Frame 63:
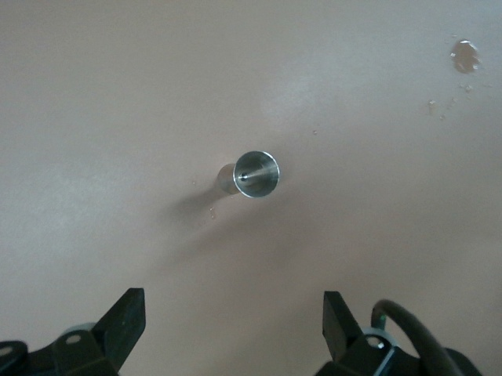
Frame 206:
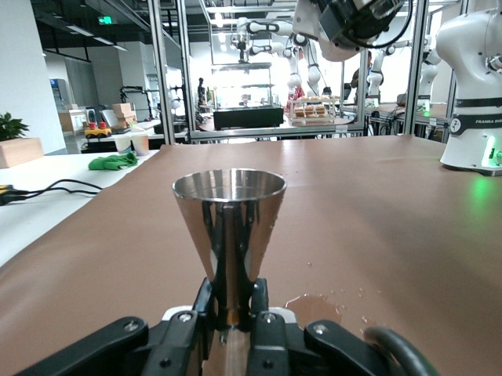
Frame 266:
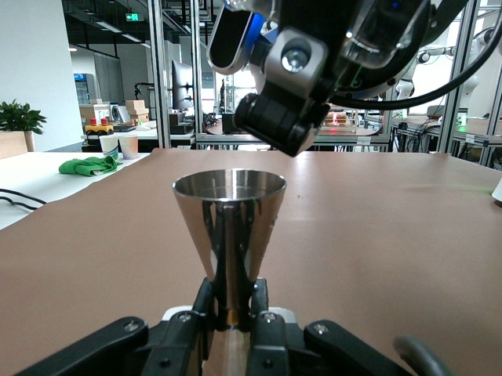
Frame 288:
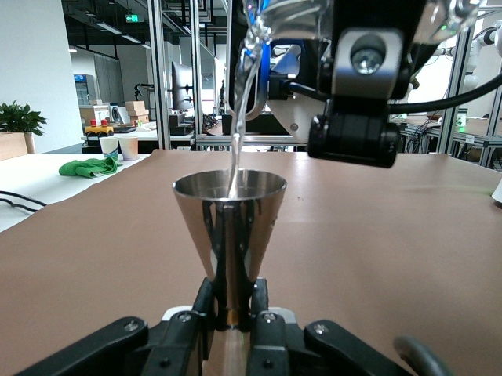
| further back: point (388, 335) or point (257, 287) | Point (388, 335). |
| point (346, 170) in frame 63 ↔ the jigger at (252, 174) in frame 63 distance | 21.0 cm. |
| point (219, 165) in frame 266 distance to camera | 100.8 cm. |
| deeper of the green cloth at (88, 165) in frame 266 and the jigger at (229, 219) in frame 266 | The green cloth. |
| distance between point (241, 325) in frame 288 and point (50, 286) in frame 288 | 33.8 cm. |
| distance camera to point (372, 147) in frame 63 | 48.2 cm. |
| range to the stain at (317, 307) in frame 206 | 33.1 cm. |
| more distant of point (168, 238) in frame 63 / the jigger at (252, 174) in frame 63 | Point (168, 238) in frame 63. |
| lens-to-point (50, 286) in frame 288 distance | 36.4 cm. |
